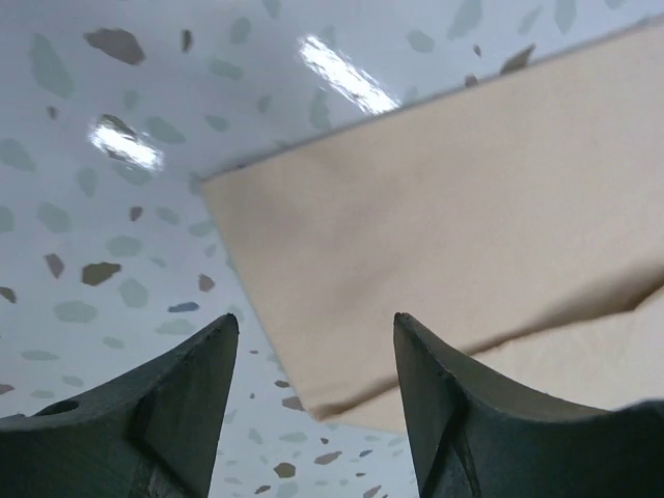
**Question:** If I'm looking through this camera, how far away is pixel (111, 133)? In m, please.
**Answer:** approximately 0.176 meters

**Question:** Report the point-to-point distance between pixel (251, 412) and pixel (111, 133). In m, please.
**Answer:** approximately 0.193 meters

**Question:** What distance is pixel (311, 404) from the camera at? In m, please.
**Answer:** approximately 0.283 meters

